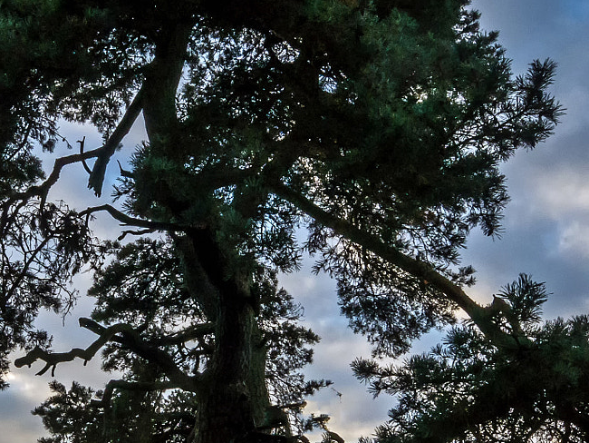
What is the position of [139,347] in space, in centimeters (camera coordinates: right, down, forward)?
(-240, 192, 1140)

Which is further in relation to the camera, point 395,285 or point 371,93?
point 395,285

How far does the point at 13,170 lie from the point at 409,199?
504 centimetres

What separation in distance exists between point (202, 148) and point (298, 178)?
2.00 meters

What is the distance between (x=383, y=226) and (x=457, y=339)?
9.86ft

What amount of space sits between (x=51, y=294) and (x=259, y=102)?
467cm

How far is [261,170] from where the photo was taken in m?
8.90

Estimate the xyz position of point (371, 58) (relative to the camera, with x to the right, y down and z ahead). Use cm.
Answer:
(88, -190, 908)

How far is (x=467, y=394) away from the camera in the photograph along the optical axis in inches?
332

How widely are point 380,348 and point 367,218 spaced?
3.09m

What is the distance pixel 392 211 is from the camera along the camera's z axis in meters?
10.6

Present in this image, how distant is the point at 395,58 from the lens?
338 inches

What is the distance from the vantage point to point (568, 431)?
908 cm

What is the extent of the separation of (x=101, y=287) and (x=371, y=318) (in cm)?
540

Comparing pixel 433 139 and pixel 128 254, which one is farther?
pixel 128 254

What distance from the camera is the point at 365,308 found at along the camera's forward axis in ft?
42.6

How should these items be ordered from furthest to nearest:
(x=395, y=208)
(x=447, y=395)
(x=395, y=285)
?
(x=395, y=285)
(x=395, y=208)
(x=447, y=395)

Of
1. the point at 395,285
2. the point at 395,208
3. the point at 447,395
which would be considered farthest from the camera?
the point at 395,285

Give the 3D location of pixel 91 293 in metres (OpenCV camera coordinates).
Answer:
(-4.08, 1.44, 14.89)

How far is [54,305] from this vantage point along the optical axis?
1212cm

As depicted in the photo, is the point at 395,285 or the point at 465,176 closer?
the point at 465,176

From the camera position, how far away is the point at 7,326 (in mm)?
11895

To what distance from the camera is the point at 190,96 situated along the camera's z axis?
11.2 m
